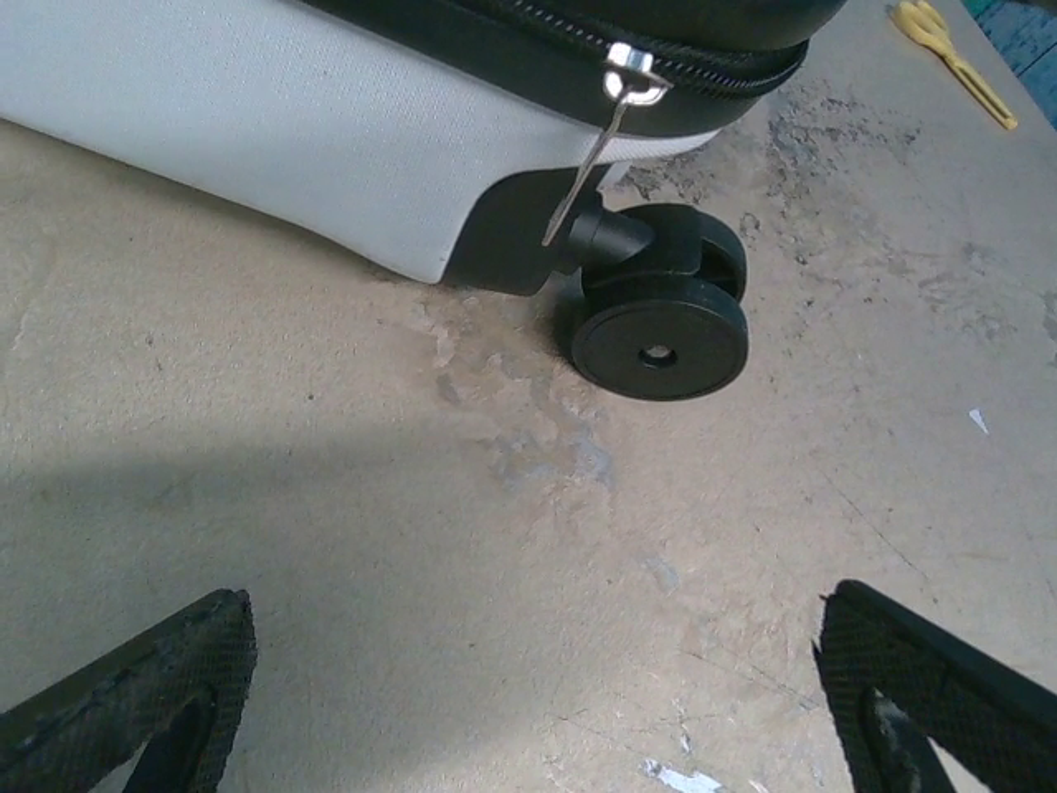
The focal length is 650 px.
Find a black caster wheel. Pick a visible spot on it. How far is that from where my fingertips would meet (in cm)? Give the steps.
Where the fingertips would meet: at (535, 621), depth ≈ 9.5 cm
Black caster wheel: at (658, 337), depth ≈ 20.0 cm
Ahead = object depth − fingertip depth = 20.0 − 9.5 = 10.5 cm
Right of the fingertips ≈ 3.9 cm
Down from the fingertips ≈ -5.2 cm
Straight-line distance = √(ahead² + right² + down²) = √(10.5² + 3.9² + (-5.2)²) = 12.3 cm
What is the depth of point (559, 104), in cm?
12.5
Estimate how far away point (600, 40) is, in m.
0.11
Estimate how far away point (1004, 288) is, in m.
0.39
